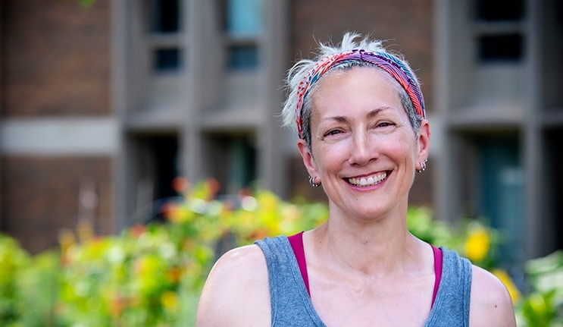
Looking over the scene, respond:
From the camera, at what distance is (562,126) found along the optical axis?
704 inches

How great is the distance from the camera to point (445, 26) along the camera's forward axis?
61.9 ft

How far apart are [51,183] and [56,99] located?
1.13 metres

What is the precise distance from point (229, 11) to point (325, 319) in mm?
18280

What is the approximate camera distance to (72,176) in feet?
78.1

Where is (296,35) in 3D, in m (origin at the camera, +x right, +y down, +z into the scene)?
(0.18, -1.48, 21.01)

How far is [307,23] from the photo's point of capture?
20.9m

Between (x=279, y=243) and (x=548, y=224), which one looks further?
(x=548, y=224)

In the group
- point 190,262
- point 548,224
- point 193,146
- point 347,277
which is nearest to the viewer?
point 347,277

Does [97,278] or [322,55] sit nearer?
[322,55]

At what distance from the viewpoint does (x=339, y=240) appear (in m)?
4.58

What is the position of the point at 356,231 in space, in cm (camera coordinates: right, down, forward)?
(19, 17, 454)

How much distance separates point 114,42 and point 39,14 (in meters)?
1.71

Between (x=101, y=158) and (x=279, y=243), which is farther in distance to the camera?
(x=101, y=158)

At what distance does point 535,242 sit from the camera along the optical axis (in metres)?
18.1

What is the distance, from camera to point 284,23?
20.8m

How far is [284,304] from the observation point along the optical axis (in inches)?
170

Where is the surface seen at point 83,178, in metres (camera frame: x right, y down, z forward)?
(-2.57, 0.20, 23.57)

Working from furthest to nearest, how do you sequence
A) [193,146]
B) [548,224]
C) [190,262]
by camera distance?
[193,146]
[548,224]
[190,262]

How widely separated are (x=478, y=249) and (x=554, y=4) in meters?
7.99

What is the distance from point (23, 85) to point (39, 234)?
2.00 meters

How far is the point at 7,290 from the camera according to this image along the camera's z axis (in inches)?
588

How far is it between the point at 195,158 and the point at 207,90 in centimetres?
84
